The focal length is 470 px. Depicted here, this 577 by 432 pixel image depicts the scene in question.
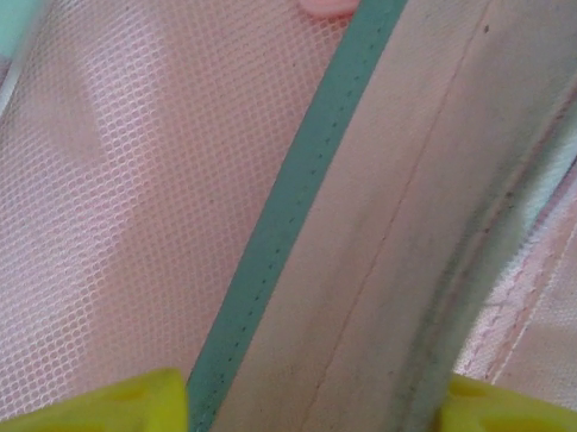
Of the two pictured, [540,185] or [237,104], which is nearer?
[540,185]

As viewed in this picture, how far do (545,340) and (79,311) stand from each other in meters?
0.109

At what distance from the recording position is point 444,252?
0.082 metres

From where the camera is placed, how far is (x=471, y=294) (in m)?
0.075

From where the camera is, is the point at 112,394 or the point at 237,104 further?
the point at 237,104

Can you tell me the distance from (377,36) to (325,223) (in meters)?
0.042

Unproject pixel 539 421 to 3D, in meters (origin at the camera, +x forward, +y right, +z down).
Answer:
(0.070, 0.038, 0.031)

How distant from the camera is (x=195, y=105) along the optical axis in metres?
0.114

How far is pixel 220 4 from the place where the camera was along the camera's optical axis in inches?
4.54

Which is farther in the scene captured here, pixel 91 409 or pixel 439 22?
pixel 439 22

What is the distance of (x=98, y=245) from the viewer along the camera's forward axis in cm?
11.3

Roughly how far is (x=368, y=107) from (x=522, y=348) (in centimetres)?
6.2

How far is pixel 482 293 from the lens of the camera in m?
0.075

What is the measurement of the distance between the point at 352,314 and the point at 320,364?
0.039 ft

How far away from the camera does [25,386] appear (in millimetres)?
119

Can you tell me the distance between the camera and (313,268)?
0.097 metres

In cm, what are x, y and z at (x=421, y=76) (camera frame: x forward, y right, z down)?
(9.6, 2.7, -2.9)

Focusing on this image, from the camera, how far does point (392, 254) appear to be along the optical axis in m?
0.090

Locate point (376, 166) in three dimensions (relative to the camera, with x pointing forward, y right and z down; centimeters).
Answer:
(9.6, 1.8, -1.0)

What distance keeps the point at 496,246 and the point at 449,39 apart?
0.046 m

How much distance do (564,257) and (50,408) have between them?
10.2cm
